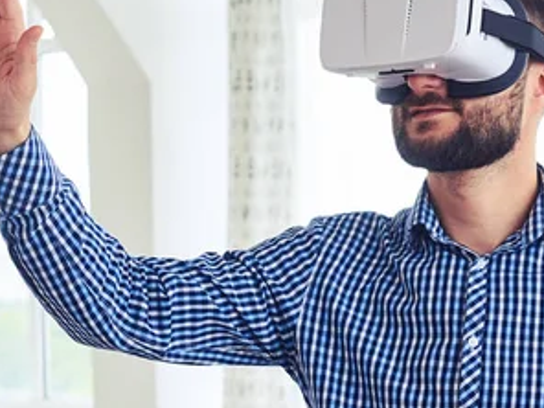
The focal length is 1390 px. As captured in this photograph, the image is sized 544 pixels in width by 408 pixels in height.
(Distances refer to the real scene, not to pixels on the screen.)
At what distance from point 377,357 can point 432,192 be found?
0.66 ft

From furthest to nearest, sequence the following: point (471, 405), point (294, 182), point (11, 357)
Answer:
1. point (11, 357)
2. point (294, 182)
3. point (471, 405)

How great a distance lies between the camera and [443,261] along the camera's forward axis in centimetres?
149

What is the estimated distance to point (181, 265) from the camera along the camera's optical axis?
1.54 metres

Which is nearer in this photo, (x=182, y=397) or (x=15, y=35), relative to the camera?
(x=15, y=35)

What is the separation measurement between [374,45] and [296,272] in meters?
0.30

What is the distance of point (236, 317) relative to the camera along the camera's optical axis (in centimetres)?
153

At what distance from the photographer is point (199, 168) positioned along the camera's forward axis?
183 inches

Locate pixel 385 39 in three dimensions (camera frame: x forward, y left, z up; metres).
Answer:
(1.37, -0.11, 0.16)

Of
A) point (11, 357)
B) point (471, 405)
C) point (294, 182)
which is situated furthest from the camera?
point (11, 357)

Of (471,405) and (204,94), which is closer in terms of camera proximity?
(471,405)

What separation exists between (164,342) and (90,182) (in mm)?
3193

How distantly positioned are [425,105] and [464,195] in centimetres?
11

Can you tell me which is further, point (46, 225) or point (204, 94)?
point (204, 94)

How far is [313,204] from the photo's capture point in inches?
169

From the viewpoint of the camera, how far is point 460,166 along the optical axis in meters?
1.46

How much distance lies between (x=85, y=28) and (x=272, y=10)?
631 millimetres

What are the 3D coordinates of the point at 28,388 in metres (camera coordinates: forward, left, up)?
(5.63, 0.97, -0.74)

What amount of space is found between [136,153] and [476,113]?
124 inches

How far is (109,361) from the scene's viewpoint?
180 inches

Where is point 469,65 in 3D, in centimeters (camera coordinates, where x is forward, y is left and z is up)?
(140, -20, 14)

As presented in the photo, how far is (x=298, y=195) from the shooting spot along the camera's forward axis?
4.28 metres

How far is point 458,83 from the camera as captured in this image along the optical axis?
1447mm
